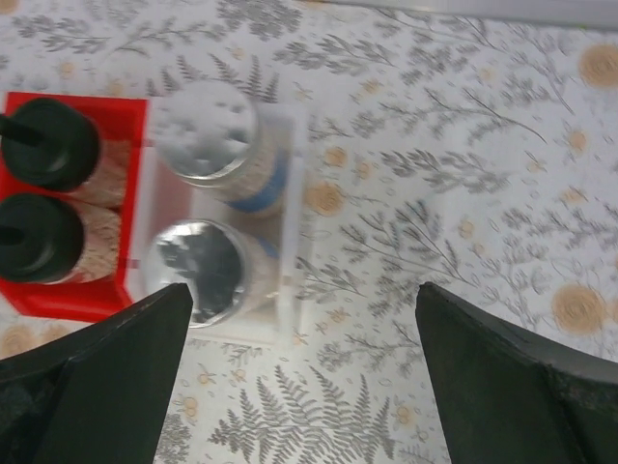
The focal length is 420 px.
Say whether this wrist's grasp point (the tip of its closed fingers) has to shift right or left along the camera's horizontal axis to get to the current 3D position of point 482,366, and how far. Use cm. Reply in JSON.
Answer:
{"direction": "right", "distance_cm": 4.1}

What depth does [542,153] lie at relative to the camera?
350mm

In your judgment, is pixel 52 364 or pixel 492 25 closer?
pixel 52 364

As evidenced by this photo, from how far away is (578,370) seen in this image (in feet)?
0.224

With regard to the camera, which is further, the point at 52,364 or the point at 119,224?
the point at 119,224

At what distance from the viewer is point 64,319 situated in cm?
34.8

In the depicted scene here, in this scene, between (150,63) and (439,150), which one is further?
(150,63)

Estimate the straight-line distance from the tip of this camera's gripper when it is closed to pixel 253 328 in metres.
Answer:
0.170

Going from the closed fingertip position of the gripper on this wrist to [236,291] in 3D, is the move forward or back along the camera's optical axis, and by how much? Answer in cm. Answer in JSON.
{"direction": "forward", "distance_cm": 6.4}

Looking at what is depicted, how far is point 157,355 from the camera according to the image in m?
0.115

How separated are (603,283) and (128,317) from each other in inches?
14.37

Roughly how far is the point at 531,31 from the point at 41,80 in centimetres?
46.3

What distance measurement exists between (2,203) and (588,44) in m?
0.472

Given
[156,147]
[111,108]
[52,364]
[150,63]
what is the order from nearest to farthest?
[52,364] → [156,147] → [111,108] → [150,63]

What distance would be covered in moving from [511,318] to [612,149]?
162 mm

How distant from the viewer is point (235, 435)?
0.357 m

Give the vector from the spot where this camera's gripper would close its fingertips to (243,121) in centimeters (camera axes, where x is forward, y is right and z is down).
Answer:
(7.2, -3.2, -7.8)

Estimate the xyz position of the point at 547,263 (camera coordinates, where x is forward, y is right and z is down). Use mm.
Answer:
(342, 195, 26)

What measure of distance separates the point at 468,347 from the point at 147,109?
0.288 m

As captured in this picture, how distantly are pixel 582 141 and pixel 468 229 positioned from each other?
0.119 meters

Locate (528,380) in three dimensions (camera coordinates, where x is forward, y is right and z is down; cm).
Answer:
(7.3, 3.9, 2.6)

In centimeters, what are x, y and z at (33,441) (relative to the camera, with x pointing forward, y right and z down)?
(6.3, -4.3, 3.2)

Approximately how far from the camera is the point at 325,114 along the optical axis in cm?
37.4

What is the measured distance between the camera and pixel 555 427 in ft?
0.215

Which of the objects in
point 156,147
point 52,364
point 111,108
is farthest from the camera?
point 111,108

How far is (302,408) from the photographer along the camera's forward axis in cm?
35.3

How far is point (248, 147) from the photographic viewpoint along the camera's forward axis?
0.220m
